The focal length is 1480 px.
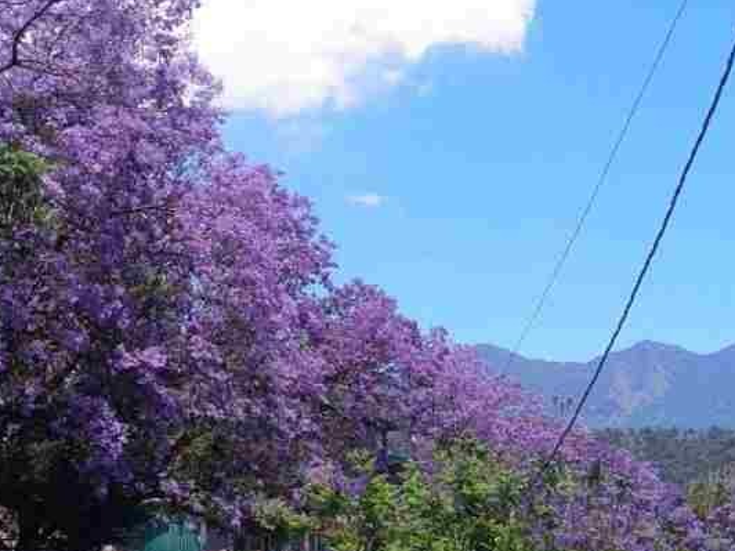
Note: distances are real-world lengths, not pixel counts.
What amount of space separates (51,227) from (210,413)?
19.4 feet

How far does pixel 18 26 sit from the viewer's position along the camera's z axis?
20566 mm

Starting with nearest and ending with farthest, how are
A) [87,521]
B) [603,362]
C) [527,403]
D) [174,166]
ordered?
[603,362]
[174,166]
[87,521]
[527,403]

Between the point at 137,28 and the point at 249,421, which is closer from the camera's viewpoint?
the point at 137,28

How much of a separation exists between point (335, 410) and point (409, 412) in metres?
2.11

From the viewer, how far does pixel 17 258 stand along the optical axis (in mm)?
22139

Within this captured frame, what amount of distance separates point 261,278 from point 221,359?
167 centimetres

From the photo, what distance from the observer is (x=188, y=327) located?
26.8 meters

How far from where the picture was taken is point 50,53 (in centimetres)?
2150

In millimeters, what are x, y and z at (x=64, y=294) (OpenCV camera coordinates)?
(-4958, 316, 24068)

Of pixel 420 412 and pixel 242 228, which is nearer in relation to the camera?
pixel 242 228

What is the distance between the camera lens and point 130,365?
2511 centimetres

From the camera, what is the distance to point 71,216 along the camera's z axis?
23.5 meters

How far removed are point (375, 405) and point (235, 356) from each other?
7360 millimetres

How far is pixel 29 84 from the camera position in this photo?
71.2 feet

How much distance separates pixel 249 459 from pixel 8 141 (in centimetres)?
1038

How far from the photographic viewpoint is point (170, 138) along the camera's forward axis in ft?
78.3

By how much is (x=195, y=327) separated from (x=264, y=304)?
53.0 inches

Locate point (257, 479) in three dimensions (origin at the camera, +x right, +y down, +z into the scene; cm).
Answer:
(-222, 413, 2981)

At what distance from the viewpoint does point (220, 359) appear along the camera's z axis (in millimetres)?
26867

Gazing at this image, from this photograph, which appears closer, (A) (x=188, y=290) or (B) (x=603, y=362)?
(B) (x=603, y=362)

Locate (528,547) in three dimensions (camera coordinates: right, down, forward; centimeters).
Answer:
(228, 386, 2108)

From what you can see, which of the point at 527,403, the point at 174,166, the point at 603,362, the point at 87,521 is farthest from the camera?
the point at 527,403
